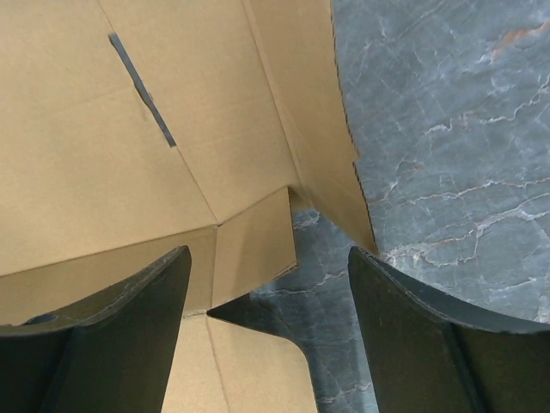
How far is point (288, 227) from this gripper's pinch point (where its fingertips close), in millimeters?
34

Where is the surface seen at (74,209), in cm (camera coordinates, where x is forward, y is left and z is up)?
(21.7, 13.0, -0.1)

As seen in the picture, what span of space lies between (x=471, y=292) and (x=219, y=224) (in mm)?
158

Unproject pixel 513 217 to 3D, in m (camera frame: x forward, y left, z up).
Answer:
(0.190, -0.137, -0.006)

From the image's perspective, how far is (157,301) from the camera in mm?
108

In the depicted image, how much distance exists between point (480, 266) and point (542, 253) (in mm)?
33

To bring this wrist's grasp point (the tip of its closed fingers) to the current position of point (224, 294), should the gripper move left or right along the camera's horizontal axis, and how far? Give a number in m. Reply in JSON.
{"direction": "left", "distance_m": 0.024}

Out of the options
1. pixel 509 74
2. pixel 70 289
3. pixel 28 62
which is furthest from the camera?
pixel 70 289

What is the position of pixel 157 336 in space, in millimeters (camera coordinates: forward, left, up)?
(108, 37, -42)

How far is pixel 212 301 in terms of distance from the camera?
0.18 metres

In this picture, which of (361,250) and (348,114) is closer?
(361,250)

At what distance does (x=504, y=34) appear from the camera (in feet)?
0.65

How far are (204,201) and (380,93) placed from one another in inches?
5.11

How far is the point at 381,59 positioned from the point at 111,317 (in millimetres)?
208

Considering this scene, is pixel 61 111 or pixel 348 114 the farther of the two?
pixel 348 114

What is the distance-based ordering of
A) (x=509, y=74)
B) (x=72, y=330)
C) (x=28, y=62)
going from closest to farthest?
(x=72, y=330) < (x=28, y=62) < (x=509, y=74)

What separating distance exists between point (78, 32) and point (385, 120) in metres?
0.17

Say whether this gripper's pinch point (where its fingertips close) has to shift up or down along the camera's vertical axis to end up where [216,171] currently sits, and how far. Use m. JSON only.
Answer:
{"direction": "up", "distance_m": 0.042}

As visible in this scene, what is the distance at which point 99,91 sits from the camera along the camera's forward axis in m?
0.18

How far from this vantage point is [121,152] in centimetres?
19.6

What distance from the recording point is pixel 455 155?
19.8cm

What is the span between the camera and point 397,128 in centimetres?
20.6

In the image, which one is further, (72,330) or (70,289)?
(70,289)

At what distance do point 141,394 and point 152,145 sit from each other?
13.7cm

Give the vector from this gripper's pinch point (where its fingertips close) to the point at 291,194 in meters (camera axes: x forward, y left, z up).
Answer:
(0.064, -0.013, 0.029)

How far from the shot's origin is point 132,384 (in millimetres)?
89

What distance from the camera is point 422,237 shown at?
19.9cm
